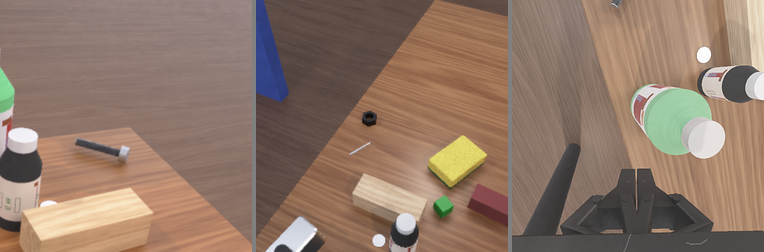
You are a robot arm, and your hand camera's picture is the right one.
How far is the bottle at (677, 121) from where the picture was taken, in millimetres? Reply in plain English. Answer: The camera is separated from the bottle at (677, 121) by 156 millimetres.
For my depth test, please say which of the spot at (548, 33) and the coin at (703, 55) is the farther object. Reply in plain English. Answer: Between the spot at (548, 33) and the coin at (703, 55), the greater distance from the camera belongs to the spot at (548, 33).
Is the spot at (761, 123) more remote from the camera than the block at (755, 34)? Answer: yes
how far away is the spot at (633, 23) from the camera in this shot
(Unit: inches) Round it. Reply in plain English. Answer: The spot at (633, 23) appears at a camera distance of 10 inches.
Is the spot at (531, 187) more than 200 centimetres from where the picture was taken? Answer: no
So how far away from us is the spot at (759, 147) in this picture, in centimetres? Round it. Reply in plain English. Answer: Seen from the camera, the spot at (759, 147) lies at a depth of 36 centimetres.
